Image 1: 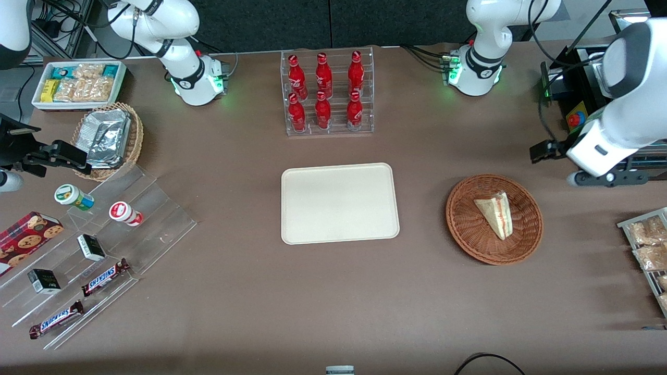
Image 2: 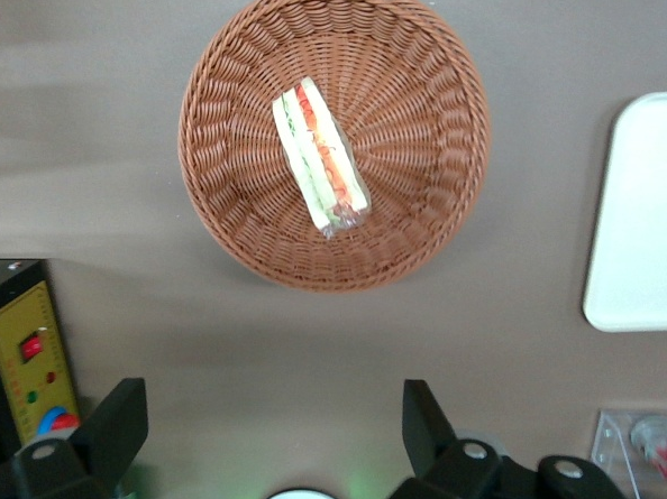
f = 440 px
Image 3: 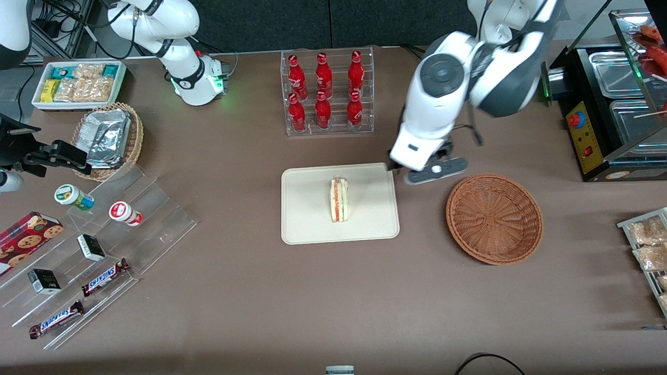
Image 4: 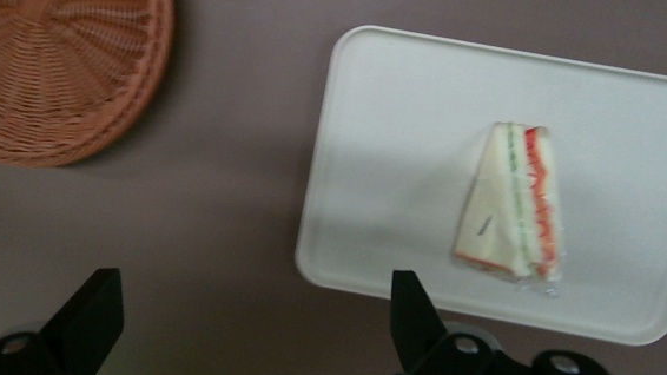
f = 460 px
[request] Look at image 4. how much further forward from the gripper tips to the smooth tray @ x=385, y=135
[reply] 0.281 m.
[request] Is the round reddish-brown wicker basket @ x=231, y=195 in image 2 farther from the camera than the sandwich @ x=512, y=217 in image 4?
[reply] Yes.
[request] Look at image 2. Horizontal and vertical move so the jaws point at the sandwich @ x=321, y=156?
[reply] 0.023 m to the right, 0.093 m up.
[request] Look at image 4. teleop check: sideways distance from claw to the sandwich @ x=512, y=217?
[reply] 0.192 m to the right.
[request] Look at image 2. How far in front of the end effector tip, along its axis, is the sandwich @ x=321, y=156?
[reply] 0.228 m.
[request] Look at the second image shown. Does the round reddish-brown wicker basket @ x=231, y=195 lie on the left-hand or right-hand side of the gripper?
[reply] Left.
